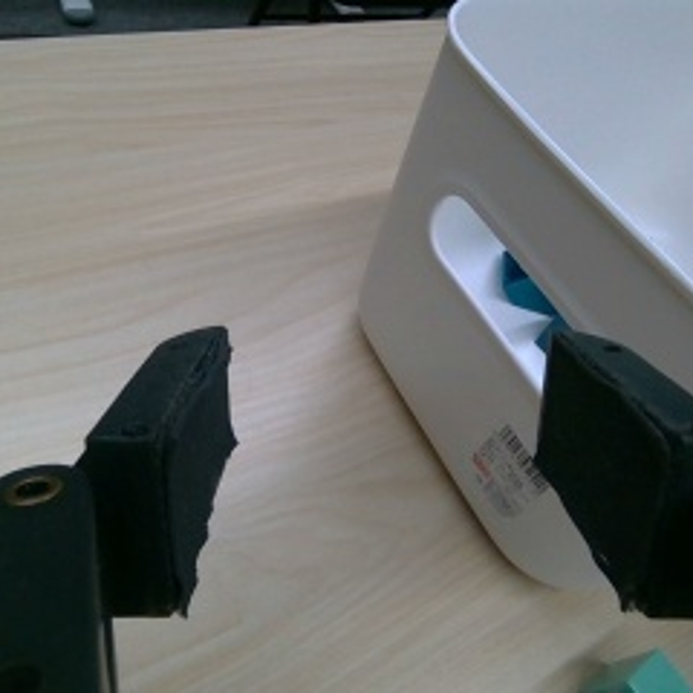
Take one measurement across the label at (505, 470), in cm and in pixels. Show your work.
Physical size ≈ 2.4 cm
Endpoints: (485, 443), (528, 501)
Size in the image = √((528 − 485)² + (501 − 443)²) = 72 px
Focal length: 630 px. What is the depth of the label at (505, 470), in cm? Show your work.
Distance from the camera = focal length × physical size / size in the image = 630 × 2.4 / 72 = 21.0 cm
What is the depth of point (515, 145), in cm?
17.4
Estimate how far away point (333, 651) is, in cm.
21.7
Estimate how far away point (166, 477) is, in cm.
7.7
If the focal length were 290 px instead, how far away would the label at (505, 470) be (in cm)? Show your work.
Distance from the camera = focal length × physical size / size in the image = 290 × 2.4 / 72 = 9.7 cm
